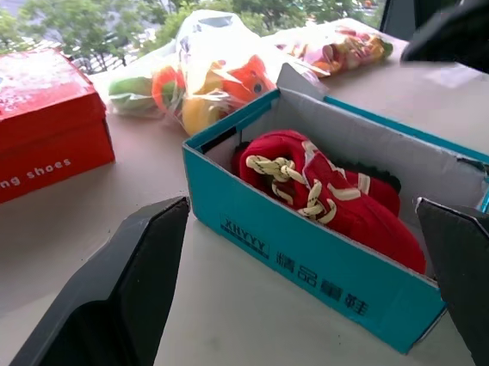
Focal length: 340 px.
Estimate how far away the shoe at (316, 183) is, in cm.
25.2
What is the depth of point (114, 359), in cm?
6.6
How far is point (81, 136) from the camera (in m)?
0.322
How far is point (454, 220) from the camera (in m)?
0.087
